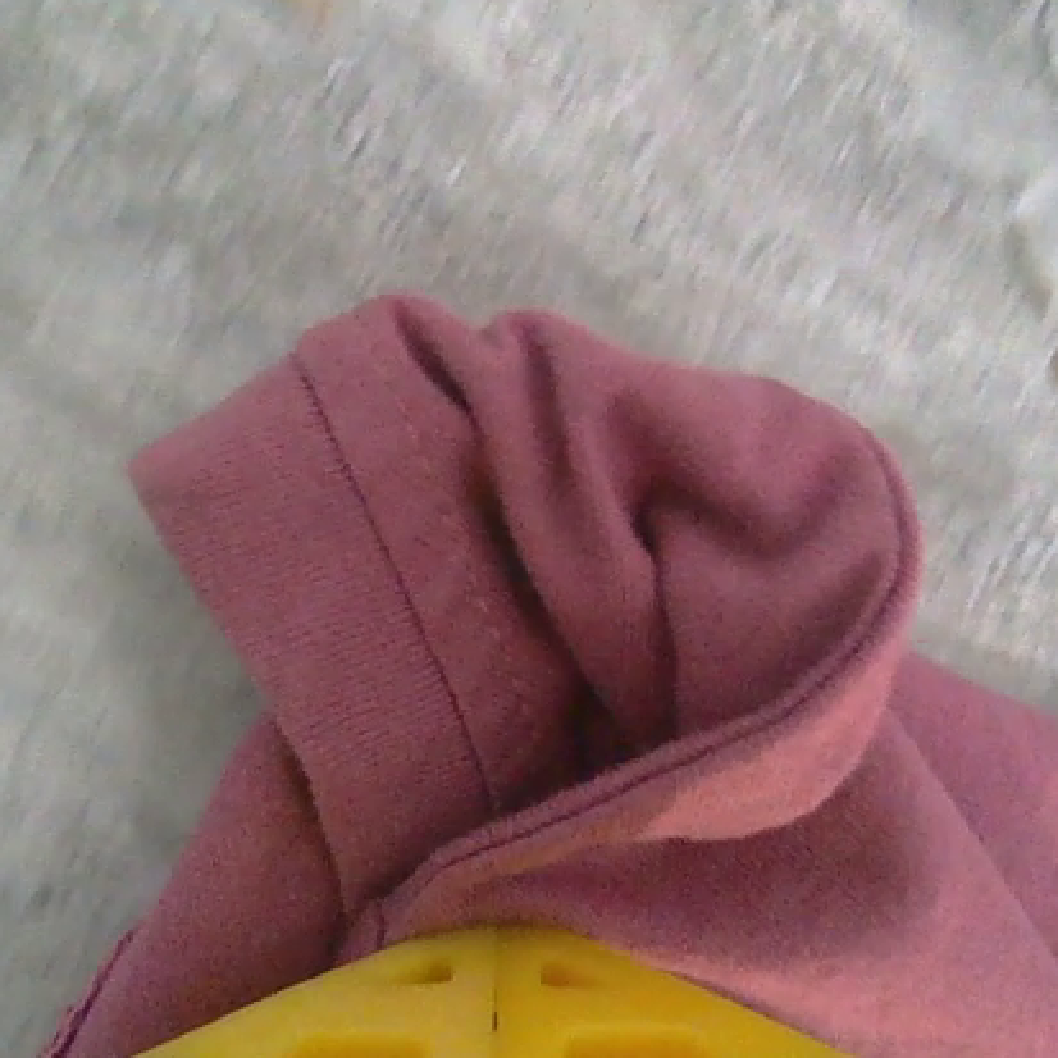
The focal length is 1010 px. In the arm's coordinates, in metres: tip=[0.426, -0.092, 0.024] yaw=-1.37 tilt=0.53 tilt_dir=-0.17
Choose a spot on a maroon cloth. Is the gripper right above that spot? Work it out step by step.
Maroon cloth: at (564, 595)
Spot straight below the gripper: (481, 964)
Gap right in the picture ≈ 0.004 m
Gap up in the picture ≈ 0.035 m
Picture right, in the arm's axes = (cos(yaw), sin(yaw)) = (cos(-1.37), sin(-1.37)) = (0.199, -0.980)
Picture up, in the arm's axes = (-sin(yaw), cos(yaw)) = (0.980, 0.199)
Move = gap right · picture right + gap up · picture up = 0.004 · (0.199, -0.980) + 0.035 · (0.980, 0.199) = (0.035, 0.003) m
Goal = tip + move = (0.426, -0.092) + (0.035, 0.003) = (0.461, -0.089) m
Length of the move = √(0.035² + 0.003²) = 0.035 m
Lined up (within 0.02 m)? 0.035 ≥ 0.02, so no
